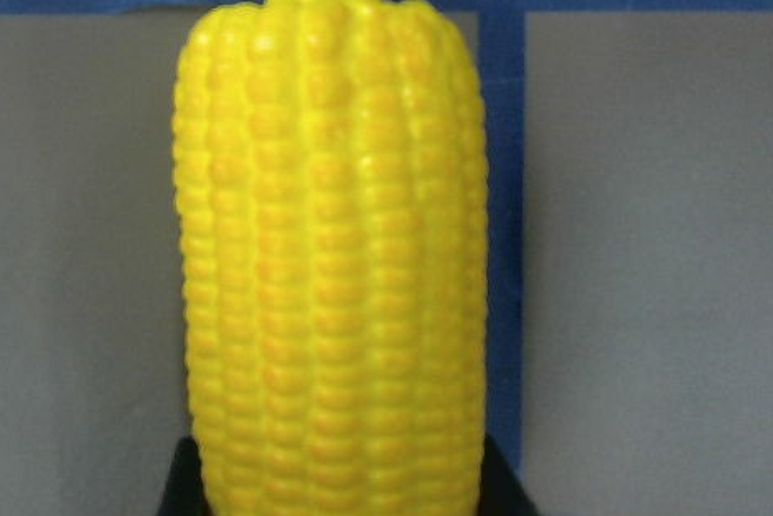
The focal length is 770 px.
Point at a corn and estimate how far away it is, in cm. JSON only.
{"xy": [330, 142], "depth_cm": 11.2}
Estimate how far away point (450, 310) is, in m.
0.119
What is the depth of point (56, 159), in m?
0.148
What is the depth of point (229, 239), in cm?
11.9
